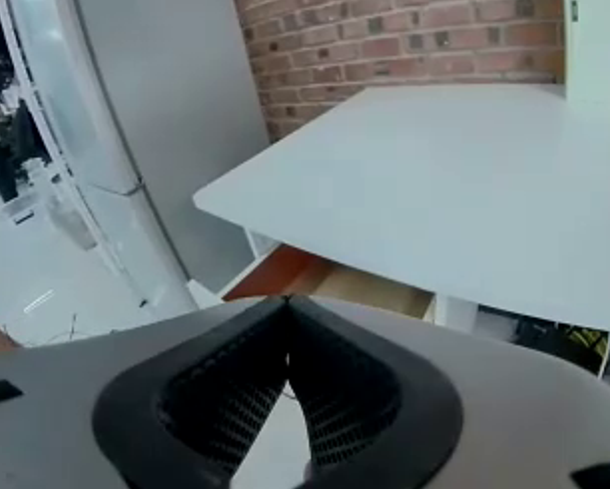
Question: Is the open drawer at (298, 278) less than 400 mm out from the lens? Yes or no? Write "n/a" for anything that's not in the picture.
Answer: no

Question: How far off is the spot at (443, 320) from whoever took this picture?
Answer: 338 mm

